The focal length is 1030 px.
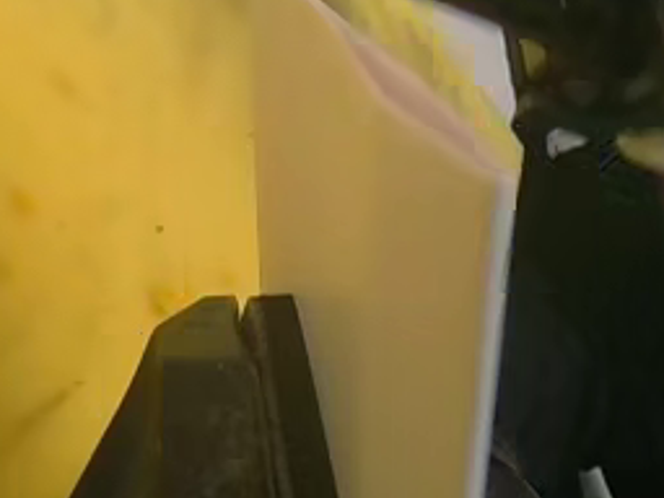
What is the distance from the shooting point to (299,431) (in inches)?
2.70

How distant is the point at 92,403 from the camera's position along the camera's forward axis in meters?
0.154

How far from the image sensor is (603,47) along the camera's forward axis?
0.237 m

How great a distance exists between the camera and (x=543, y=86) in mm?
254

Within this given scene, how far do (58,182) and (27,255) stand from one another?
1.9 centimetres

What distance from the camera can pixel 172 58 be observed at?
0.221 meters

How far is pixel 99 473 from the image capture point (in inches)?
2.65

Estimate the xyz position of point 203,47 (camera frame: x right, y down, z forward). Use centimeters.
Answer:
(-3.0, -4.6, 23.4)

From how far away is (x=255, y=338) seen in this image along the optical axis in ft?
0.258

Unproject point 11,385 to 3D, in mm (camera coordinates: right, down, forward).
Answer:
(-46, 20, 141)

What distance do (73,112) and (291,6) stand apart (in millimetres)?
114

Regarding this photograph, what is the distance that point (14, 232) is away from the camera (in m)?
0.155

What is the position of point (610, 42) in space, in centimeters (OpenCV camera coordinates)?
(6.1, -4.6, 23.6)

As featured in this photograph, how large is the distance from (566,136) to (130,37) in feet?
0.426

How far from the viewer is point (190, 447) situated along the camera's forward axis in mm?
67
